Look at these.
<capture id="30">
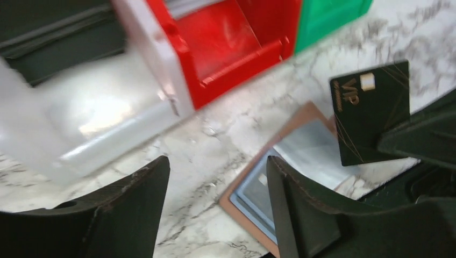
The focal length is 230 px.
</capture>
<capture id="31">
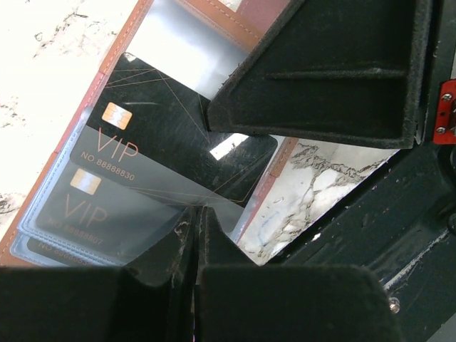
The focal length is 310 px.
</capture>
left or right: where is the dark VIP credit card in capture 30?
right
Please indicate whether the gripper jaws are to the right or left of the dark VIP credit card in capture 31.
right
